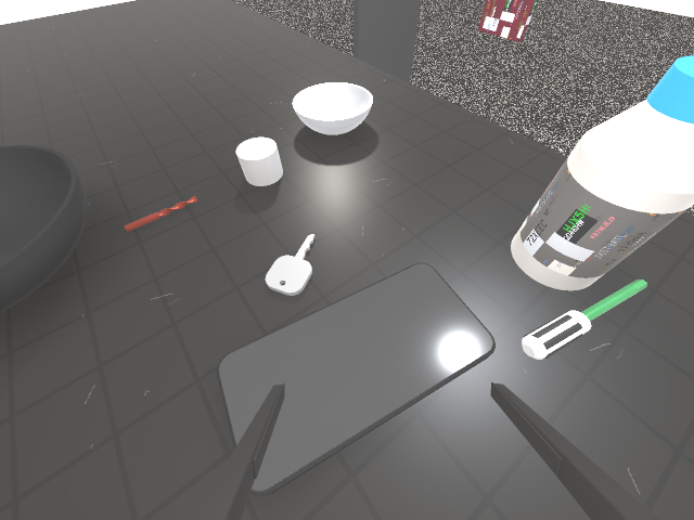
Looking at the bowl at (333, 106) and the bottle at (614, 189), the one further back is the bowl.
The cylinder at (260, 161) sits 23.3 centimetres from the camera.
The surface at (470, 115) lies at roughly 31.3 centimetres from the camera.
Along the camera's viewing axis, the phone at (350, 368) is 14.9 centimetres out.
